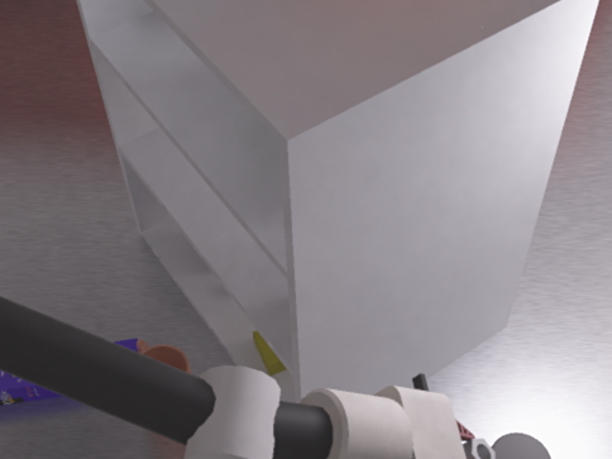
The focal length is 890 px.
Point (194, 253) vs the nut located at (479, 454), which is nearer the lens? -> nut located at (479, 454)
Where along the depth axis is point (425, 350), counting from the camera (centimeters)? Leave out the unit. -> 104.8
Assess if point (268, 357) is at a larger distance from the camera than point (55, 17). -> No.
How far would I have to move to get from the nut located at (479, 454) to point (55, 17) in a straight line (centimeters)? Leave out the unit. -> 117.0
